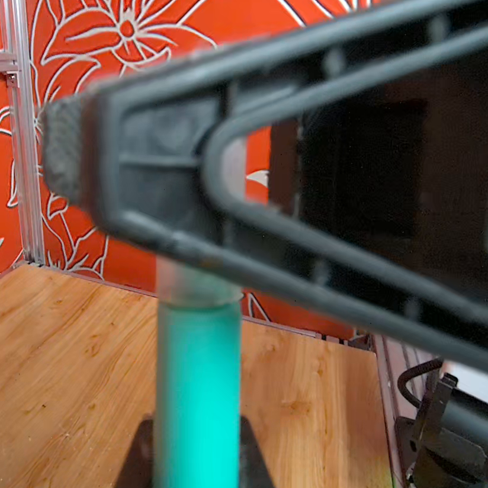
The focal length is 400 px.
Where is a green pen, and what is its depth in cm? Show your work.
Location: (197, 399)
Edge pixels: (154, 420), (239, 421)
Apparent size = √((239 − 154)² + (421 − 420)²) = 85 px
Physical size ≈ 1.4 cm
Distance from the camera = focal length × physical size / apparent size = 400 × 1.4 / 85 = 6.6 cm
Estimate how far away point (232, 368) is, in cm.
6.5
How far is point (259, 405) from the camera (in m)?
0.55
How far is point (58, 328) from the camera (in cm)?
67.2
